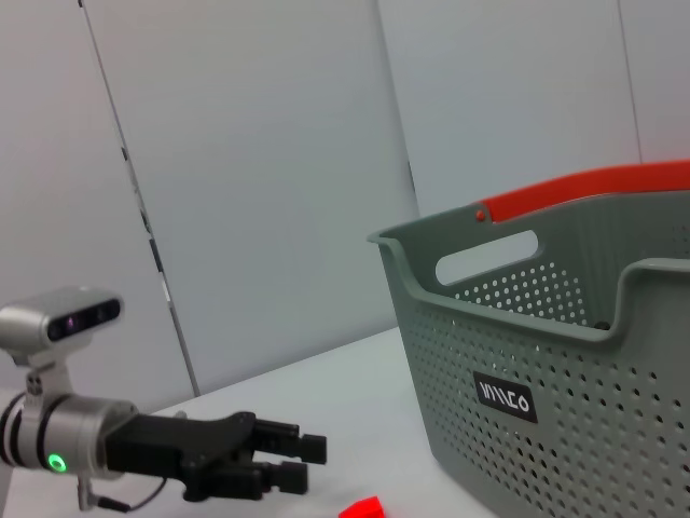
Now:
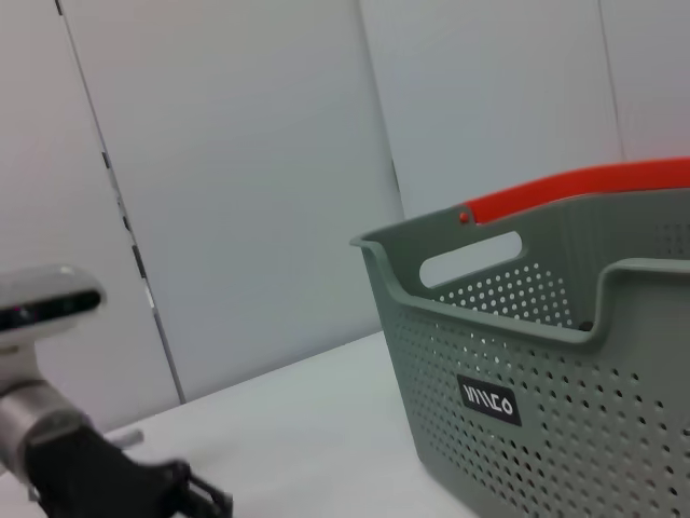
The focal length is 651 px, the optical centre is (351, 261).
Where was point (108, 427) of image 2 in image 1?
hidden
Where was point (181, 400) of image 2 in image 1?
[196, 393]
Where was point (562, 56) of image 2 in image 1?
[581, 56]
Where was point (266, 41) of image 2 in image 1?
[285, 38]
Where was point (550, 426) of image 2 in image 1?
[566, 424]
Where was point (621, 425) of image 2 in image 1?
[638, 424]
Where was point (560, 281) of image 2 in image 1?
[575, 280]
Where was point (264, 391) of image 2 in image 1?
[278, 385]
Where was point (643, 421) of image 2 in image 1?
[660, 420]
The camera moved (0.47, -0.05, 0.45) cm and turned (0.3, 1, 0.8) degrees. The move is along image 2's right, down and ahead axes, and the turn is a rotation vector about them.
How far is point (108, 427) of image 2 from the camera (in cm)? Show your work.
In image 1: hidden, so can't triangulate
Depth by eye: about 84.5 cm
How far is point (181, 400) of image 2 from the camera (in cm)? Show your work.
In image 1: (196, 393)
Lens distortion: small
Without the rotation = (196, 393) rotated by (-0.3, -1, -0.8) degrees = (186, 399)
Shift in x = 186 - 181 = 5 px, too small to triangulate
Depth by eye: about 87.3 cm
